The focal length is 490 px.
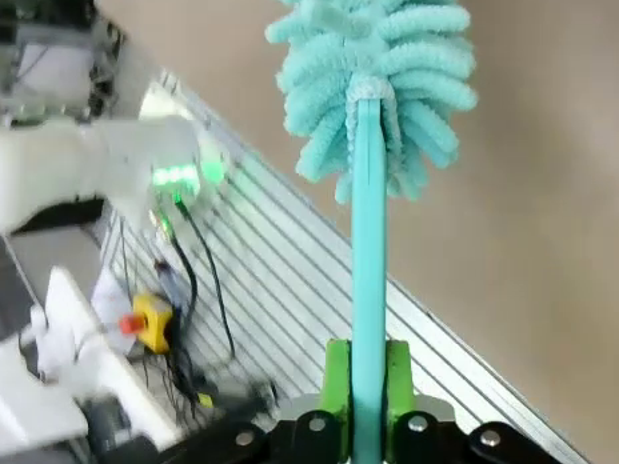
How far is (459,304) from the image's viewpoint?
16.15 inches

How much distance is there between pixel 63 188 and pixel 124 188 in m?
0.125

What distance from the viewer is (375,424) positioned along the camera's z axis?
0.375 ft

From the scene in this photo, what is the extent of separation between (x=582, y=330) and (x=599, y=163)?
0.435 feet

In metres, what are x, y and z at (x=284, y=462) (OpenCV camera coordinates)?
(-0.005, 0.045, 0.087)

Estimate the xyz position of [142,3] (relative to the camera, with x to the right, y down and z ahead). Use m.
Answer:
(-0.252, -0.340, 0.644)

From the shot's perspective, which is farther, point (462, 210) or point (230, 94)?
point (230, 94)

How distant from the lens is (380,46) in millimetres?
132

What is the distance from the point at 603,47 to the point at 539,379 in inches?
10.77

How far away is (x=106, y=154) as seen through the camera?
0.682 m

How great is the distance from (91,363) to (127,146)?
53.6 cm

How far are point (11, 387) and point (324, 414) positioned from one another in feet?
3.386

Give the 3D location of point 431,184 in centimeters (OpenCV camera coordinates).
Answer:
(10.5, -4.1, 40.9)

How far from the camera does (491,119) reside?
0.364 metres

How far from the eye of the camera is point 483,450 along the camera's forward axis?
90mm

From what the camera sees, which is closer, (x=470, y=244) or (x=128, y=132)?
(x=470, y=244)

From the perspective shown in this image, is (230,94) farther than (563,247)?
Yes

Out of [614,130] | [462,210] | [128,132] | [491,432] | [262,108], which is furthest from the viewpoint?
[128,132]

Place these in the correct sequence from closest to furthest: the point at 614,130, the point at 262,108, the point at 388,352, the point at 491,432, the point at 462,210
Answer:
the point at 491,432 → the point at 388,352 → the point at 614,130 → the point at 462,210 → the point at 262,108

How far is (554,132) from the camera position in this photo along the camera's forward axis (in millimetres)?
332

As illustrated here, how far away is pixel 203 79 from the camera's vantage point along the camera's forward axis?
1.890 feet

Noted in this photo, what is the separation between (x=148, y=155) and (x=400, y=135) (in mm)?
679

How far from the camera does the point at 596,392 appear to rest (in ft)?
1.108
